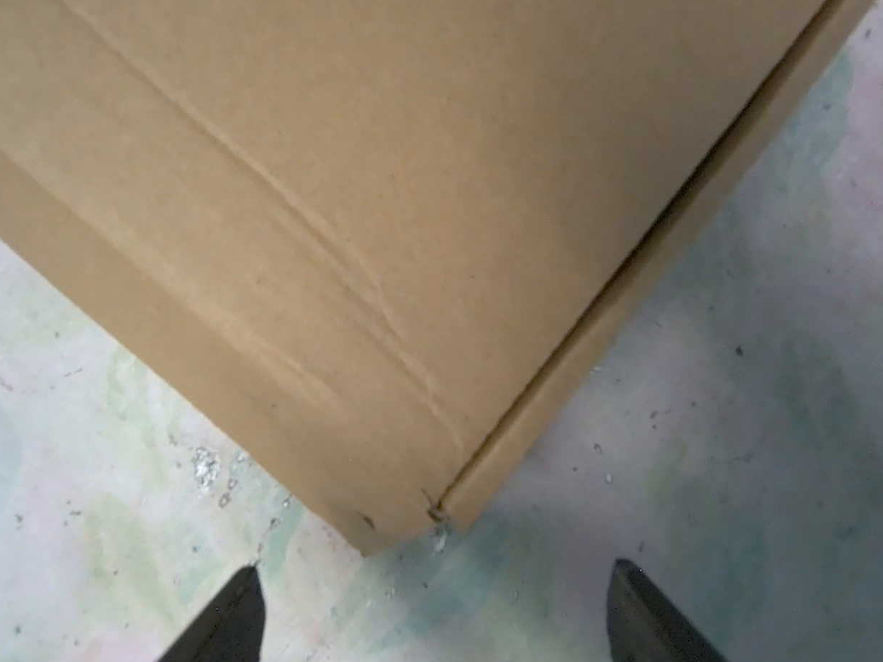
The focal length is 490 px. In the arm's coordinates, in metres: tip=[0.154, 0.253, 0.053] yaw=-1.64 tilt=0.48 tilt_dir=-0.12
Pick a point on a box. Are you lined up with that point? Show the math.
Box: at (352, 116)
Where the gripper would land: (419, 504)
Offset right in the image ≈ -0.014 m
Offset up in the image ≈ 0.085 m
Image right, in the arm's axes = (cos(yaw), sin(yaw)) = (cos(-1.64), sin(-1.64)) = (-0.069, -0.998)
Image up, in the arm's axes = (-sin(yaw), cos(yaw)) = (0.998, -0.069)
Move = offset right × image right + offset up × image up = -0.014 × (-0.069, -0.998) + 0.085 × (0.998, -0.069) = (0.086, 0.008) m
New position = tip + move = (0.154, 0.253) + (0.086, 0.008) = (0.240, 0.261) m
Distance to move = √(0.086² + 0.008²) = 0.086 m
Lined up (within 0.02 m)? 0.086 ≥ 0.02, so no
